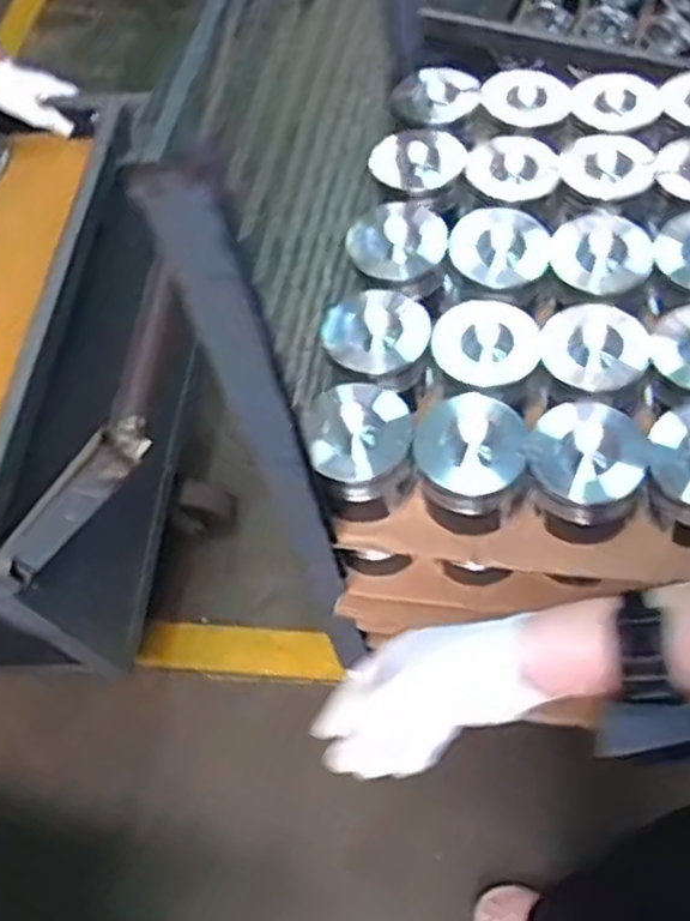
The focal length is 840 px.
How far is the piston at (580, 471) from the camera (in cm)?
85.5
